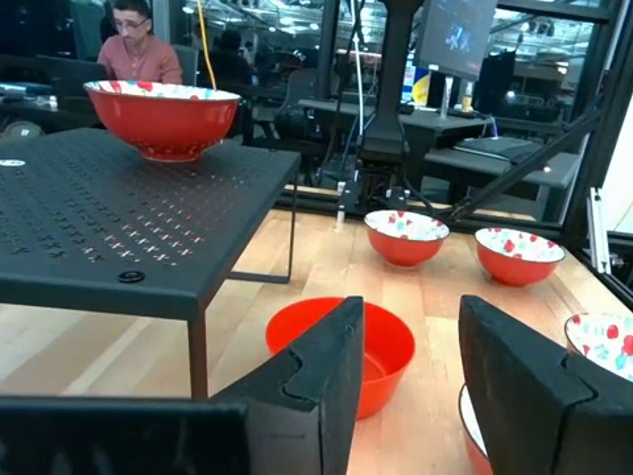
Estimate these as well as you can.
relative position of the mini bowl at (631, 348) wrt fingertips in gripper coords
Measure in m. Right by 0.215 m, down by 0.155 m, forward by 0.213 m
